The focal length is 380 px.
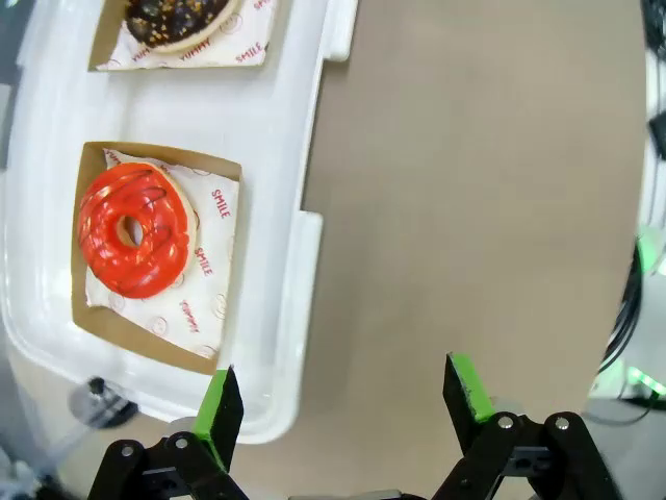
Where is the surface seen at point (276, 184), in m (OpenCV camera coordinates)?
(-0.036, -0.046, 0.239)

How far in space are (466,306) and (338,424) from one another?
0.137 m

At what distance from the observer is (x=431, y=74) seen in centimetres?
23.3

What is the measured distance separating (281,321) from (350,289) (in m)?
0.053

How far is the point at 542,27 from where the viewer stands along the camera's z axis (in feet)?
0.716

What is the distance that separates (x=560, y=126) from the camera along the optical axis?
0.231m

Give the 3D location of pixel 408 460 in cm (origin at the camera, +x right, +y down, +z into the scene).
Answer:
(6.5, 17.5, 28.4)

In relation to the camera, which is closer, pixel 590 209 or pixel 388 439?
pixel 590 209

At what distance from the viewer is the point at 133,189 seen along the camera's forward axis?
21.8 cm

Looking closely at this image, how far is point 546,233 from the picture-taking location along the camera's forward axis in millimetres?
245

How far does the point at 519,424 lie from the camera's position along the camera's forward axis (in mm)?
96

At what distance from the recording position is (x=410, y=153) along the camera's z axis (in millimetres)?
244

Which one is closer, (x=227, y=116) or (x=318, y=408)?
(x=227, y=116)

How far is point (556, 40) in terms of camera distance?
0.718 ft

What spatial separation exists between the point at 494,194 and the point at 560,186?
5.5 cm

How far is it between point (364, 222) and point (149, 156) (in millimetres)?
158
